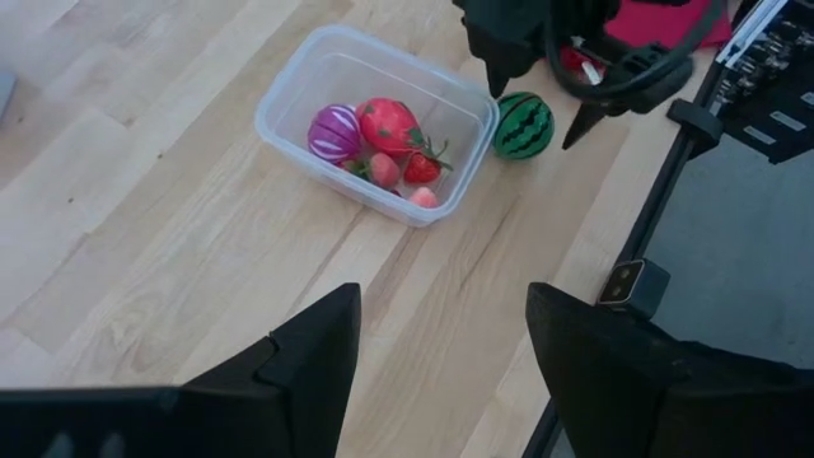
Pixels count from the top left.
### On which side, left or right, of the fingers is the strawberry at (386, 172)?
Left, I think.

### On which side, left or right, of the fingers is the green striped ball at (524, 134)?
Right, I think.

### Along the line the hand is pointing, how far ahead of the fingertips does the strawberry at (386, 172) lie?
The strawberry at (386, 172): 27.2 centimeters.

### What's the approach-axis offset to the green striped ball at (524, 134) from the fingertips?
About 27.4 centimeters.

